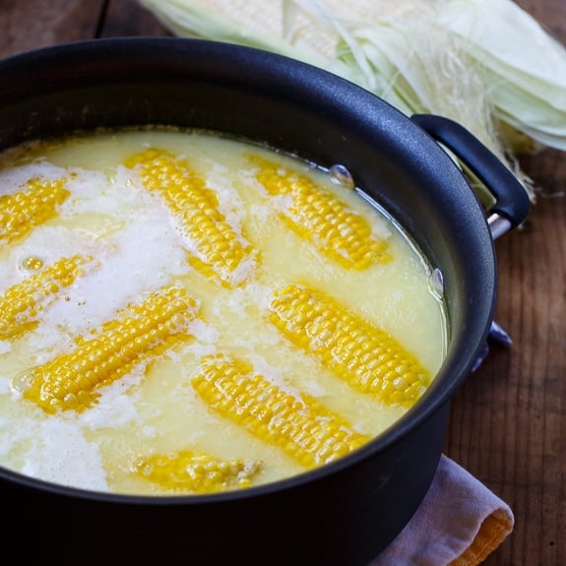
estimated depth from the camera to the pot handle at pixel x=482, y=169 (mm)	909
